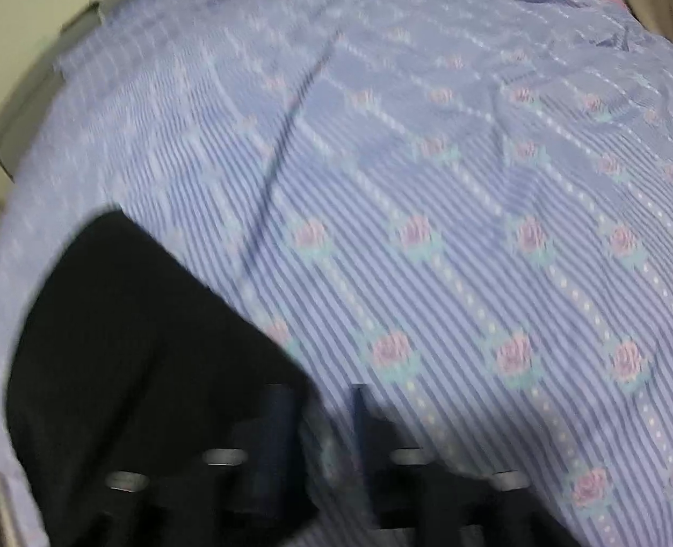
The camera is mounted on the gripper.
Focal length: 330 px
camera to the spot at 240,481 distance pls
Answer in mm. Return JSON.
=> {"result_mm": 63}
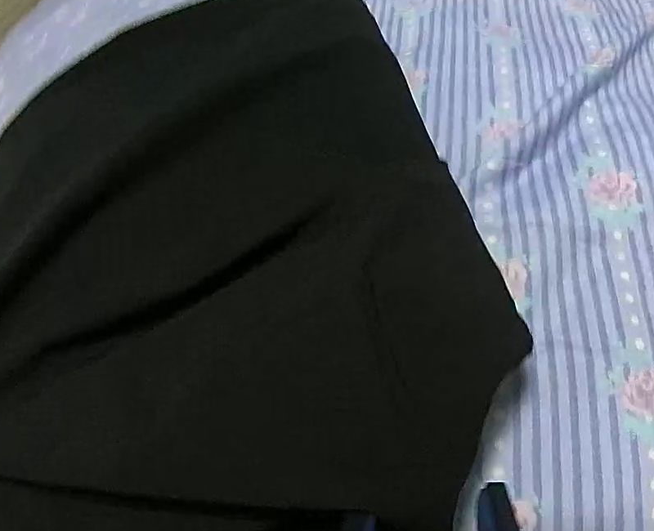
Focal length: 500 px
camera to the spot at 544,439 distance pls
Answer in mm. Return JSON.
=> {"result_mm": 141}
